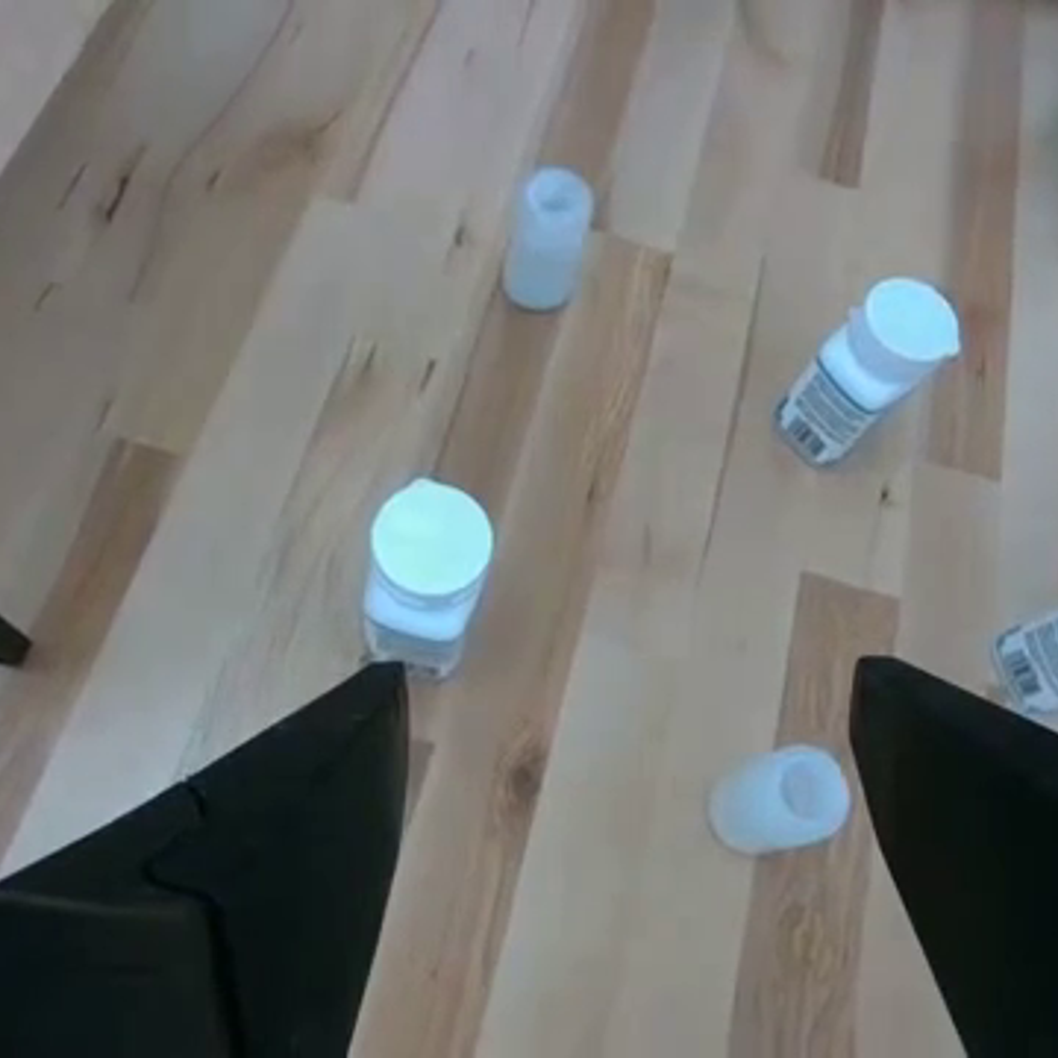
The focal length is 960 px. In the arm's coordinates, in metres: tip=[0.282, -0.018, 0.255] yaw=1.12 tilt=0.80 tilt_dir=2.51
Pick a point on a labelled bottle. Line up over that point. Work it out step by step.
Labelled bottle: pixel (433, 539)
Where the gripper would land: (447, 892)
Offset right in the image: about -0.016 m
Offset up in the image: about 0.099 m
Image right, in the arm's axes = (cos(yaw), sin(yaw)) = (cos(1.12), sin(1.12)) = (0.436, 0.900)
Image up, in the arm's axes = (-sin(yaw), cos(yaw)) = (-0.900, 0.436)
Move = offset right * image right + offset up * image up = -0.016 * (0.436, 0.900) + 0.099 * (-0.900, 0.436) = (-0.096, 0.029) m
New position = tip + move = (0.282, -0.018) + (-0.096, 0.029) = (0.186, 0.011) m
Length of the move = sqrt((-0.096)^2 + 0.029^2) = 0.100 m
Lined up already (within 0.02 m)? 0.100 >= 0.02, so no
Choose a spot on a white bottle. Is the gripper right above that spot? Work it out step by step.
White bottle: pixel (883, 351)
Where the gripper would land: (447, 892)
Offset right in the image: about 0.153 m
Offset up in the image: about 0.192 m
Image right, in the arm's axes = (cos(yaw), sin(yaw)) = (cos(1.12), sin(1.12)) = (0.436, 0.900)
Image up, in the arm's axes = (-sin(yaw), cos(yaw)) = (-0.900, 0.436)
Move = offset right * image right + offset up * image up = 0.153 * (0.436, 0.900) + 0.192 * (-0.900, 0.436) = (-0.106, 0.221) m
New position = tip + move = (0.282, -0.018) + (-0.106, 0.221) = (0.176, 0.203) m
Length of the move = sqrt((-0.106)^2 + 0.221^2) = 0.245 m
Lined up (within 0.02 m)? 0.245 >= 0.02, so no
